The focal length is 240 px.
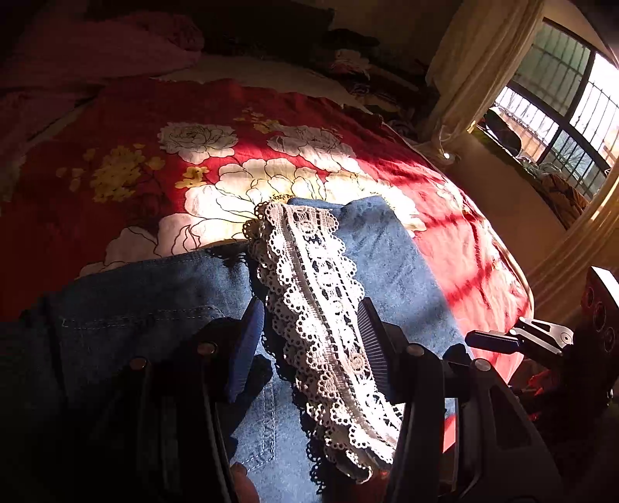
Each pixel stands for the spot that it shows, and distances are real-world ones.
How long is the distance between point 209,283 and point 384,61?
200.5 cm

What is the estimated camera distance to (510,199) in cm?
114.8

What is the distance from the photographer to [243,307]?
0.130m

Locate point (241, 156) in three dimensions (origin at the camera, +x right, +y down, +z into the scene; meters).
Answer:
(-0.079, -0.107, 0.261)

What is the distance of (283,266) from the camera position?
0.147 m

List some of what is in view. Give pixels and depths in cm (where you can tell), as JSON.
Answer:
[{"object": "bed", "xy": [483, 247], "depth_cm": 33.1}, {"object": "cream curtain", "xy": [476, 65]}, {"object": "barred window", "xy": [572, 112]}]

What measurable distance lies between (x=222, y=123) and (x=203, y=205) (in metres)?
0.184

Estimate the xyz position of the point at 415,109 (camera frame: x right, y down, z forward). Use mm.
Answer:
(869, -1123, 1570)

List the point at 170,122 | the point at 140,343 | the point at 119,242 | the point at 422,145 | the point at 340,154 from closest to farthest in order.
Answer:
the point at 140,343 < the point at 119,242 < the point at 170,122 < the point at 340,154 < the point at 422,145

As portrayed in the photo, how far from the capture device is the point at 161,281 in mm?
118

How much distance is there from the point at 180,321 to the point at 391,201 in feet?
1.009

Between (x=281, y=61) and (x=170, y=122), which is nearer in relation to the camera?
(x=170, y=122)

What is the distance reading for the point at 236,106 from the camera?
1.272 ft

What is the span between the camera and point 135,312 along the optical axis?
0.097 meters

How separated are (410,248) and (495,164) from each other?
169.1cm

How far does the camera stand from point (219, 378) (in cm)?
6.6

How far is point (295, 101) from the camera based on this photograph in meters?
0.513
